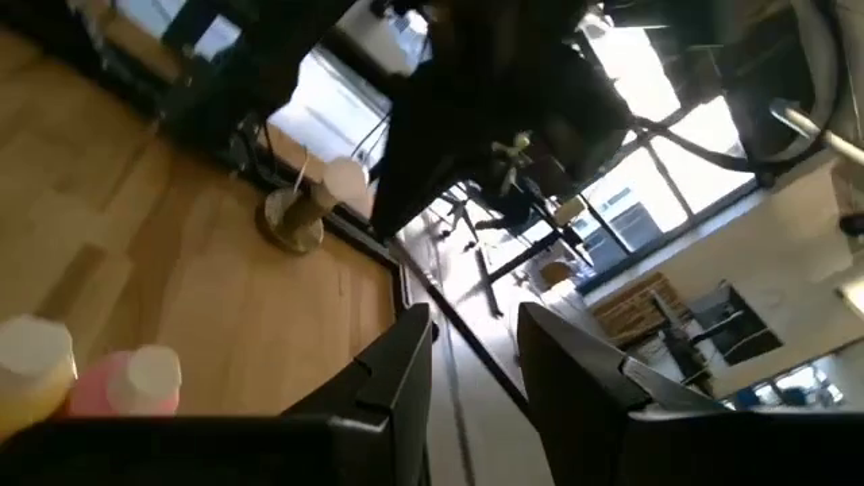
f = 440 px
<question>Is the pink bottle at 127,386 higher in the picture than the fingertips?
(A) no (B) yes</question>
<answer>(A)</answer>
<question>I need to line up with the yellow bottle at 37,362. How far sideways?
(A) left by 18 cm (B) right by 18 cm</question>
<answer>(A)</answer>
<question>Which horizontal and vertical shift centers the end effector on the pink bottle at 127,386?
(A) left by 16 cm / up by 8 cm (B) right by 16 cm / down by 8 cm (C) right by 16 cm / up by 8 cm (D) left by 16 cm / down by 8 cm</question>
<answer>(D)</answer>
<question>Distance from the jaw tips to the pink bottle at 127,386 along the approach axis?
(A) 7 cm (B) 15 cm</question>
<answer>(A)</answer>
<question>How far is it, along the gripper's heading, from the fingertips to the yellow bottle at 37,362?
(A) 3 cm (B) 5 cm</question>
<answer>(B)</answer>
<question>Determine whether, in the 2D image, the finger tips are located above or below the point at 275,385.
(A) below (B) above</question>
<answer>(B)</answer>
